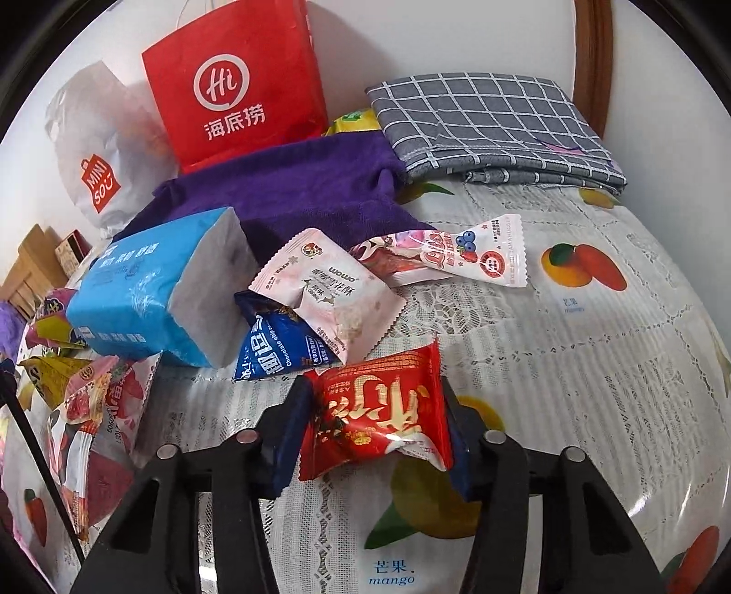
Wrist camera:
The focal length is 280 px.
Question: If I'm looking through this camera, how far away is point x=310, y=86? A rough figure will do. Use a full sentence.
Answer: The range from the camera to point x=310, y=86 is 26 cm.

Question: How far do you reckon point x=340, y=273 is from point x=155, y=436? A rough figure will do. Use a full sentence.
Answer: Point x=340, y=273 and point x=155, y=436 sit about 15 cm from each other.

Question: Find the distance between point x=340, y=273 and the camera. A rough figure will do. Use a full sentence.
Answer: From where the picture was taken, point x=340, y=273 is about 14 cm away.

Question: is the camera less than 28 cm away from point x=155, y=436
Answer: Yes.

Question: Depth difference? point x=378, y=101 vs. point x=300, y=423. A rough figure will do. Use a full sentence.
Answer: Point x=378, y=101 sits deeper in the scene than point x=300, y=423, by 21 cm.

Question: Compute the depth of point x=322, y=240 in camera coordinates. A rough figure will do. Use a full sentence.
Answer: The distance between the lens and point x=322, y=240 is 16 cm.

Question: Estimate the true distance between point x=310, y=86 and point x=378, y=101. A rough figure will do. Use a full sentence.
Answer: The 3D distance between point x=310, y=86 and point x=378, y=101 comes to 9 cm.

